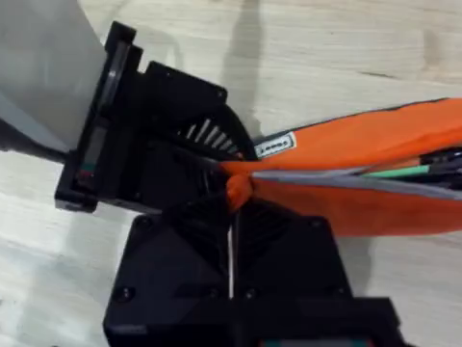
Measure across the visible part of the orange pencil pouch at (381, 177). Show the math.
Real size ≈ 9.2 cm
Edge pixels: (373, 111), (389, 234)
Size in the image = √((389 − 373)² + (234 − 111)²) = 124 px
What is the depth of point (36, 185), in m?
0.374
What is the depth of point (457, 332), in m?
0.279
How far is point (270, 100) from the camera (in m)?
0.334
